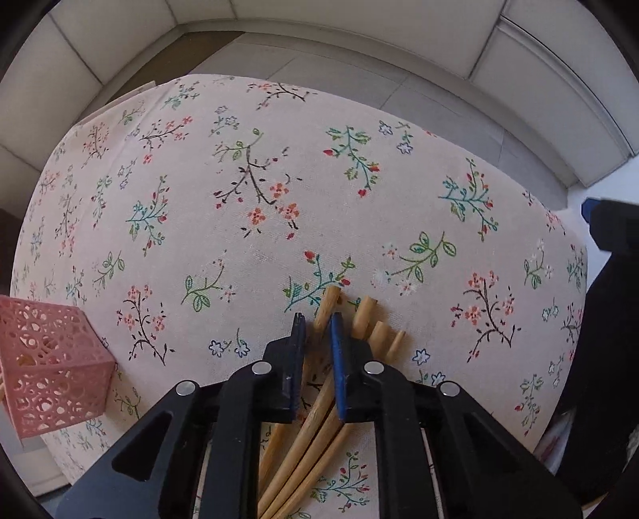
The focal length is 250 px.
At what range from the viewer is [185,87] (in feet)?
0.55

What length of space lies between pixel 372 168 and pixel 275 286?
9.0 cm

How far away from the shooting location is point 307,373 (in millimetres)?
119

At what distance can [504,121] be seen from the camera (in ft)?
1.38

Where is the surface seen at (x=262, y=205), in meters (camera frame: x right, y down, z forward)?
(-0.034, -0.033, 0.138)

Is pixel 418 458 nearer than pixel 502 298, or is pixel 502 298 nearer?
pixel 418 458

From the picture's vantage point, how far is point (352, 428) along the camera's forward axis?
4.36 inches

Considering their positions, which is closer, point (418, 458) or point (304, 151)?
point (418, 458)

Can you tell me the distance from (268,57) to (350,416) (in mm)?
793

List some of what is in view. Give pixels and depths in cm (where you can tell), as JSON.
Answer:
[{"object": "pink lattice holder", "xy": [48, 359]}, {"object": "floral tablecloth", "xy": [259, 179], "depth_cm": 14.2}]

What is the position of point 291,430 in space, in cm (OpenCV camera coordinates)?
(-1.6, 9.3, 11.1)

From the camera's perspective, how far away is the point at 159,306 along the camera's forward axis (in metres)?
0.13

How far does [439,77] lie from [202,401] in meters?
0.72

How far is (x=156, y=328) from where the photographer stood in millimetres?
126

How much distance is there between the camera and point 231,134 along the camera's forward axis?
150mm

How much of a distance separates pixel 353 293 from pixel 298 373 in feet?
0.19

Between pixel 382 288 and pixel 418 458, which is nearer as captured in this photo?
pixel 418 458

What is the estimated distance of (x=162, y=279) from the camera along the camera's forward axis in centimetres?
13.2
